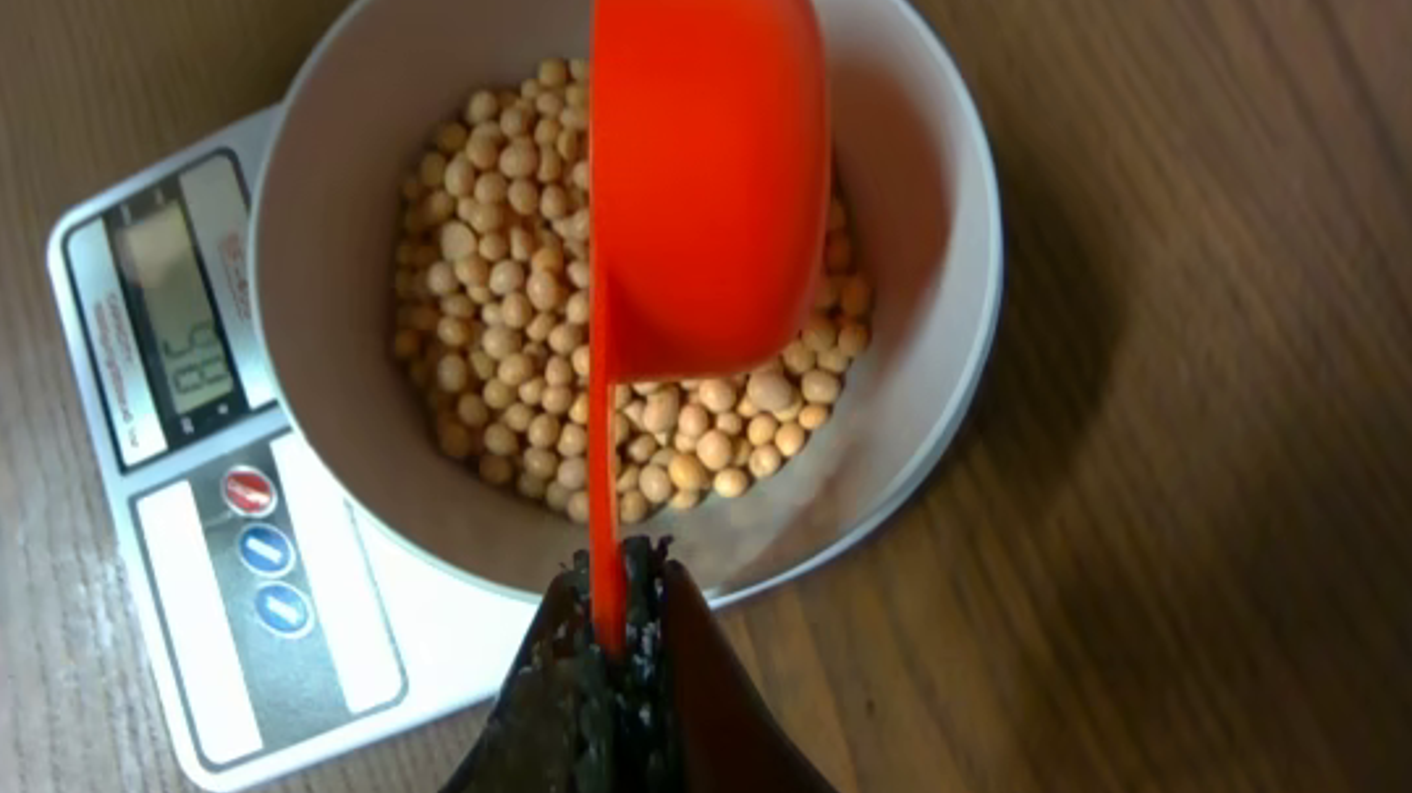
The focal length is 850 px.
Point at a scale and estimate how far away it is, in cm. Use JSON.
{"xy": [323, 642], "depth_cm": 19.3}
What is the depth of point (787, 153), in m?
0.109
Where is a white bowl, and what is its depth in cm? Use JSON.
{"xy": [480, 3], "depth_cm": 15.8}
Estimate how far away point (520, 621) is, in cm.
18.5
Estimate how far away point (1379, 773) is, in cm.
18.3
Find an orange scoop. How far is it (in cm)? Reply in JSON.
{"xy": [713, 142], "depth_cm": 10.8}
